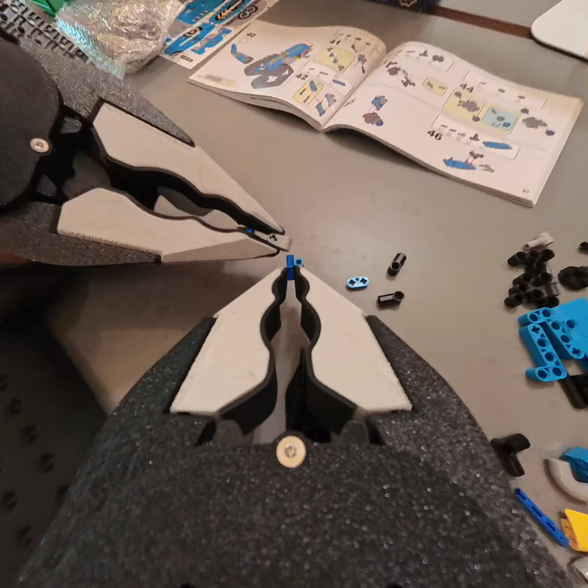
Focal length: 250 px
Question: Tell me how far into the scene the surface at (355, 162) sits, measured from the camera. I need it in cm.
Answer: About 21.9 centimeters from the camera.

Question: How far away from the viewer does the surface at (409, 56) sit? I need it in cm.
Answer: Around 23.5 centimeters.

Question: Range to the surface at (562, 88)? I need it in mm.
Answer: Maybe 222 millimeters.

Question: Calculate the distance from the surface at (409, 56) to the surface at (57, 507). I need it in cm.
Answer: Around 42.5 centimeters, point to point.

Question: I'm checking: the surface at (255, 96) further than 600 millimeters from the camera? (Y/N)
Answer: N

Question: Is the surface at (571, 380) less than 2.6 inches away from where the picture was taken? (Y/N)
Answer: N

